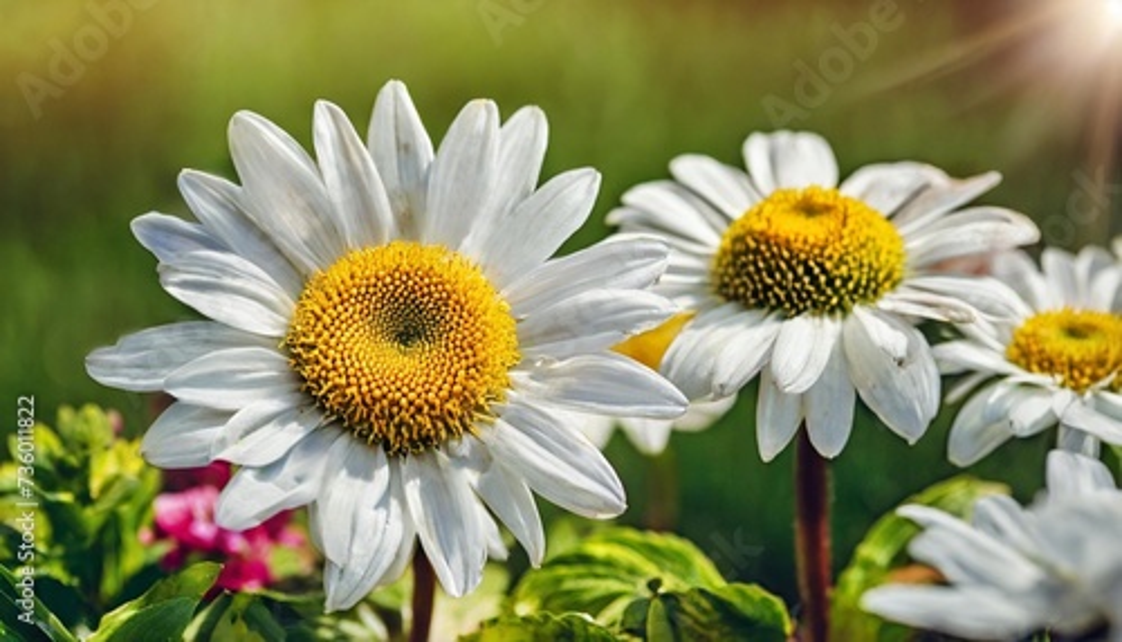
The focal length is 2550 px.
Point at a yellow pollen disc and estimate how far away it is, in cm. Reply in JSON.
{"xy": [402, 344], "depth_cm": 30.2}
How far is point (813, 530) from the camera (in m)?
0.33
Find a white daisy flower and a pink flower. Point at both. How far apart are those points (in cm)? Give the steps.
White daisy flower: at (393, 340), depth ≈ 30.2 cm
Pink flower: at (212, 537), depth ≈ 35.2 cm
Difference across the image ≈ 4.0 cm
Depth difference = 35.2 - 30.2 = 5.0 cm
Straight-line distance = √(difference across the image² + depth difference²) = √(4.0² + 5.0²) = 6.4 cm
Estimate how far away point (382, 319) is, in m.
0.30
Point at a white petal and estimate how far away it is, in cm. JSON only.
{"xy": [162, 353], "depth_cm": 29.6}
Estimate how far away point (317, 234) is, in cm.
30.6
